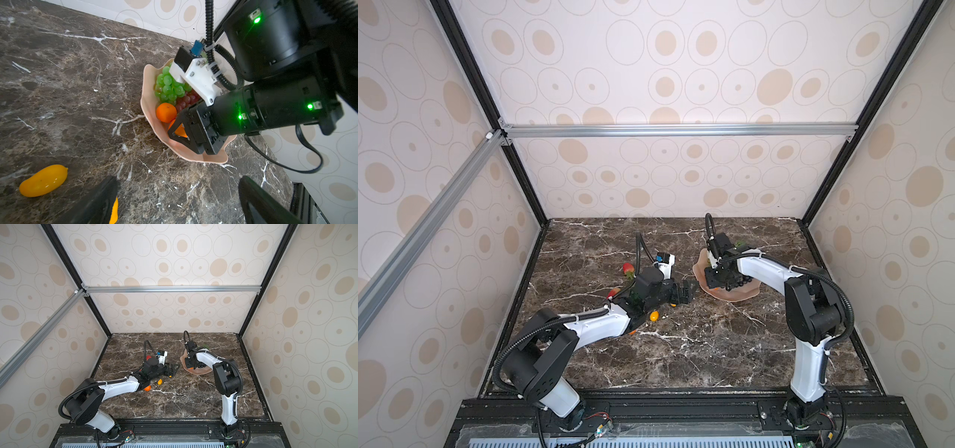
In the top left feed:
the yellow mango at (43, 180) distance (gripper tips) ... 161 mm
